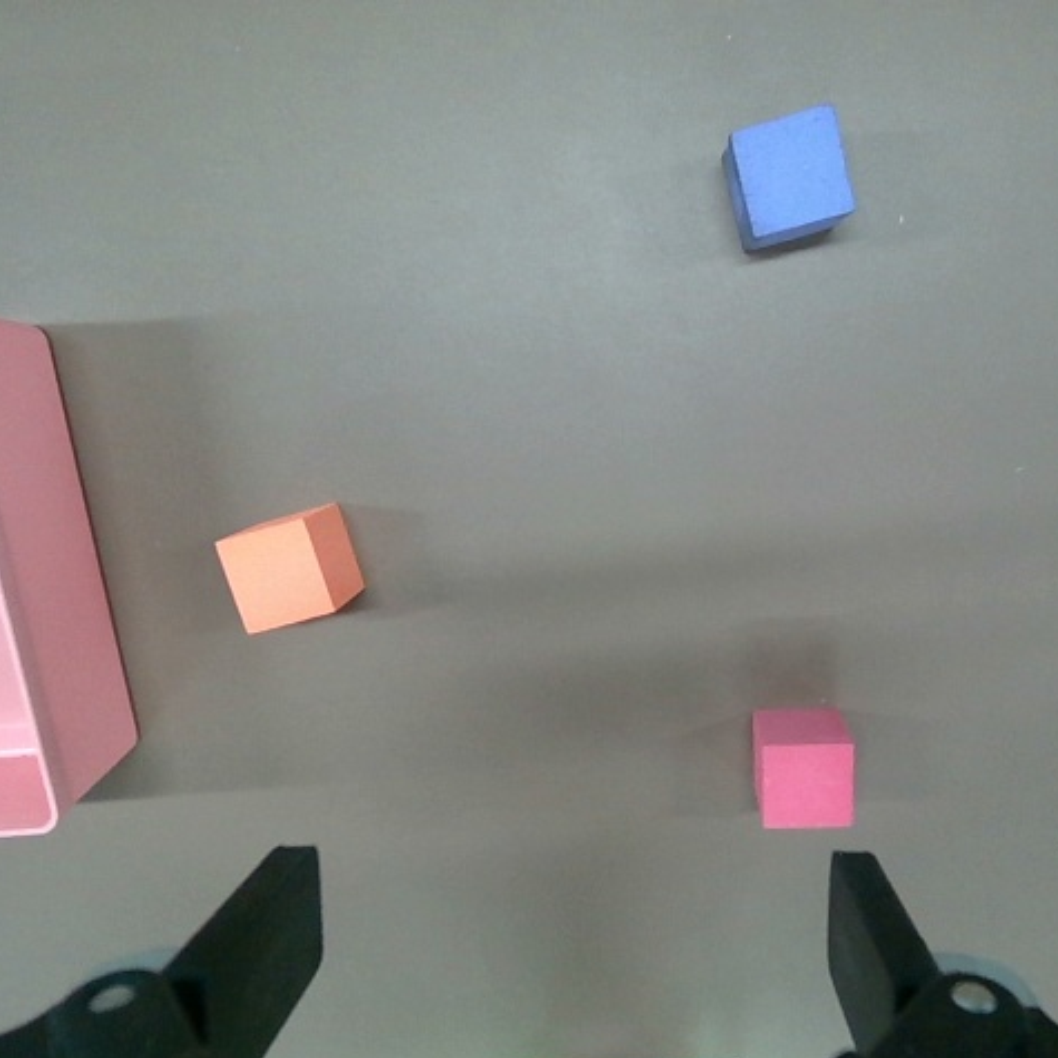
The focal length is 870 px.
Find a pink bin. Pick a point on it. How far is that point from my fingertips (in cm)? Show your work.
Where the fingertips would meet: pixel (578, 870), depth ≈ 16.4 cm
Pink bin: pixel (63, 722), depth ≈ 54.0 cm
Ahead = object depth - fingertip depth = 54.0 - 16.4 = 37.6 cm
Right of the fingertips ≈ -34.9 cm
Down from the fingertips ≈ 5.1 cm
Total distance = √(ahead² + right² + down²) = √(37.6² + (-34.9)² + 5.1²) = 51.6 cm
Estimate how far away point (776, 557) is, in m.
0.58
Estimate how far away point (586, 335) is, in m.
0.56
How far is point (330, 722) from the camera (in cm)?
61.8
